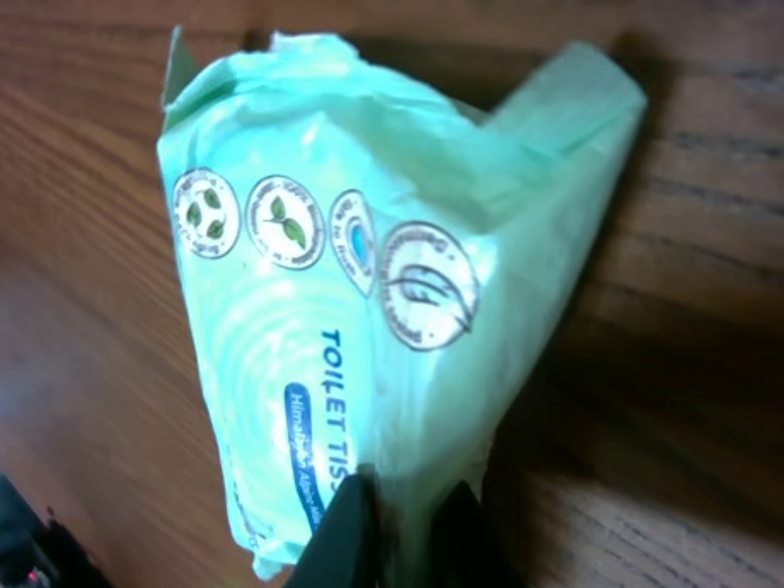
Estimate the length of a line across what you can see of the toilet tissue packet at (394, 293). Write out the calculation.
Physical span ~ 6.3 cm
Endpoints: (385, 528), (403, 75)
Apparent span = sqrt((403 - 385)**2 + (528 - 75)**2) = 453 px
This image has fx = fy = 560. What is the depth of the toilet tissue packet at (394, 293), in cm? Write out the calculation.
Distance from the camera = focal length * physical span / apparent span = 560 * 6.3 / 453 = 7.8 cm
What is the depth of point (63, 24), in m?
0.14
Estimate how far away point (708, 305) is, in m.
0.07
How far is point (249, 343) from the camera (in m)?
0.10
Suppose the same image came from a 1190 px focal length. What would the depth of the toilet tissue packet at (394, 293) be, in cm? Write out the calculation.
Distance from the camera = focal length * physical span / apparent span = 1190 * 6.3 / 453 = 16.5 cm
